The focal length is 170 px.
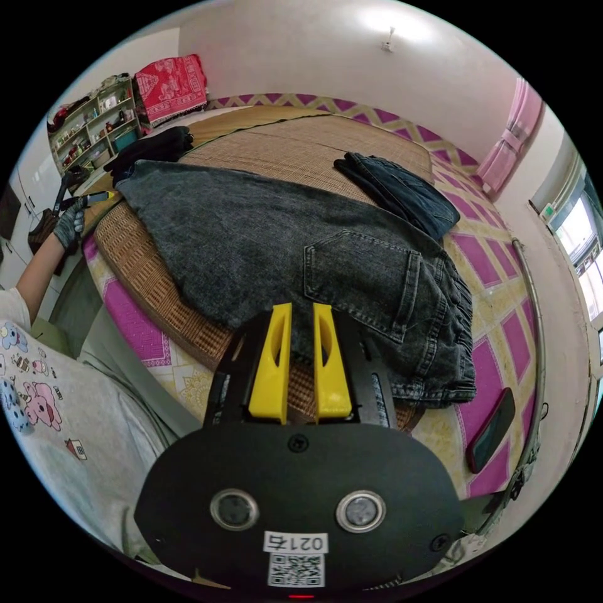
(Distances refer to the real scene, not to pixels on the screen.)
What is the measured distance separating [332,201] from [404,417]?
0.421 meters

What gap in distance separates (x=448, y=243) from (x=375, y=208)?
269 millimetres

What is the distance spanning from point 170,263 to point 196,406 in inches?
9.60

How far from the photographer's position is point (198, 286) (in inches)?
9.31

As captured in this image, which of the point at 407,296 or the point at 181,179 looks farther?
the point at 181,179

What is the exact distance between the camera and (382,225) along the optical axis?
32.1 cm

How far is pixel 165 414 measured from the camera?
7.42 inches

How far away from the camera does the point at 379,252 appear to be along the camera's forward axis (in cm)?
28.7

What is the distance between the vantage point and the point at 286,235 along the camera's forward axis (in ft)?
1.026

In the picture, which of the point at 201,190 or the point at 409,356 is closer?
the point at 409,356

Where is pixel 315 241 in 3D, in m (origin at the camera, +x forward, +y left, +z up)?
(0.305, -0.025, 0.117)

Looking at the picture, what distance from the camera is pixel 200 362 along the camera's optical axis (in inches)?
8.71

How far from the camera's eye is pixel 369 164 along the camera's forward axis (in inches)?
16.08

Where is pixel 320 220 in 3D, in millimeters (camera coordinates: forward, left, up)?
(334, -38, 176)

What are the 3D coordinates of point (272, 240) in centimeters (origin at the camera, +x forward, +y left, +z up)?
(30.4, 5.3, 11.8)

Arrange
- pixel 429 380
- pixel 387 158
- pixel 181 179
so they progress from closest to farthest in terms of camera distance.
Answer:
pixel 429 380 → pixel 181 179 → pixel 387 158

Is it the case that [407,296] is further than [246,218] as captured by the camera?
No

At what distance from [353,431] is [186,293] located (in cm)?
27.0

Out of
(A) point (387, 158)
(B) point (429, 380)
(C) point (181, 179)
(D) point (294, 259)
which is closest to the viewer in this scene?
(B) point (429, 380)

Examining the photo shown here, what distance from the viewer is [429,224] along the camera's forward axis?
33.4 centimetres

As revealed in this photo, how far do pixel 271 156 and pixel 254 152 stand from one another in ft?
0.249

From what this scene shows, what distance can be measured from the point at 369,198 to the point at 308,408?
50.3cm

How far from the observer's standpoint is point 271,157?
0.470 m
